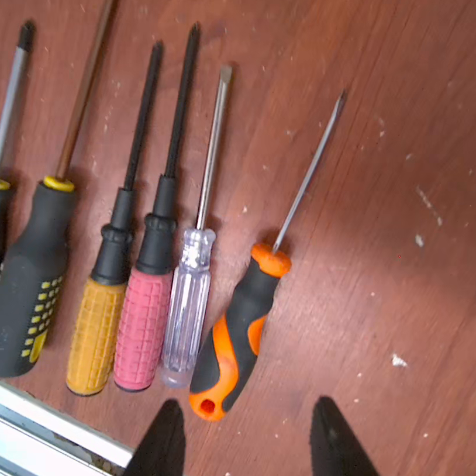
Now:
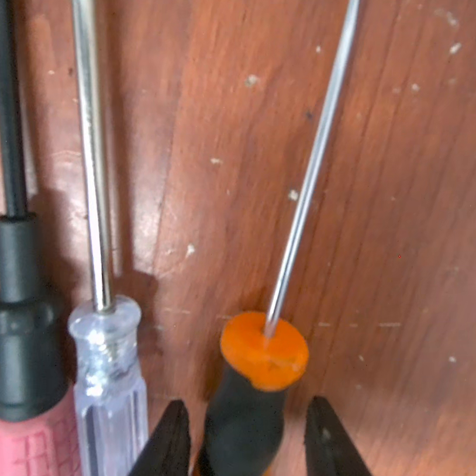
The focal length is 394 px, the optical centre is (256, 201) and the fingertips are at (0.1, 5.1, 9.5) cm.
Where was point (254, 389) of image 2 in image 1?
[263, 272]
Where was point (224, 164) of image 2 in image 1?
[268, 170]
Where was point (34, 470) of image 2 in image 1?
[151, 302]
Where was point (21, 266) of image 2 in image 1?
[166, 199]
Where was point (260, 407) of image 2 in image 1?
[264, 282]
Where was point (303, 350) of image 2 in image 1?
[291, 265]
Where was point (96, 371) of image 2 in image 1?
[190, 259]
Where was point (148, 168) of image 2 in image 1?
[232, 165]
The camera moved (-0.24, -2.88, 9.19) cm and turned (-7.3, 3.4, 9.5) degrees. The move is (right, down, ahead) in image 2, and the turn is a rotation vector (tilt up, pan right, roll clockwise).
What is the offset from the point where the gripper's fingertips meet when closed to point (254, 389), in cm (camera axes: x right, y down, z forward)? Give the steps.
Match in image 1: (263, 272)
Lens distortion: small
Corrected for the turn = (263, 272) rotated by (7.3, -3.4, -9.5) degrees = (247, 221)
Disparity in y = 221 - 389 = -168 px
Pixels from centre = 221 - 201 = 20 px
Depth = (focal length * move down - pixels from centre * move ahead) / disparity = (394 * (-2.88) - 20 * 9.19) / (-168) = (-1134.72 - 183.8) / (-168) = -1318.52 / (-168) = 7.8 cm
Right of the camera ≈ 0.0 cm
Down from the camera ≈ 3.5 cm
From the fingertips = (right, down, depth) - fingertips = (0.0, 3.5, 7.8) - (0.1, 5.1, 9.5) = (-0.1, -1.6, -1.7) cm
If I closed now, would that point be between the fingertips? no
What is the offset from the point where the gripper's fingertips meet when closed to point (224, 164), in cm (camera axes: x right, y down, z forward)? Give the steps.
Match in image 1: (268, 170)
Lens distortion: small, but non-square pixels can throw off triangulation
Depth ≈ 8.7 cm
Right of the camera = (x - centre x) * depth / focal length = (224 - 256) * 8.7 / 394 = -0.7 cm
Down from the camera = (y - centre y) * depth / focal length = (164 - 201) * 8.7 / 394 = -0.8 cm
From the fingertips = (right, down, depth) - fingertips = (-0.7, -0.8, 8.7) - (0.1, 5.1, 9.5) = (-0.8, -5.9, -0.8) cm
If I closed now, would that point be between the fingertips? no
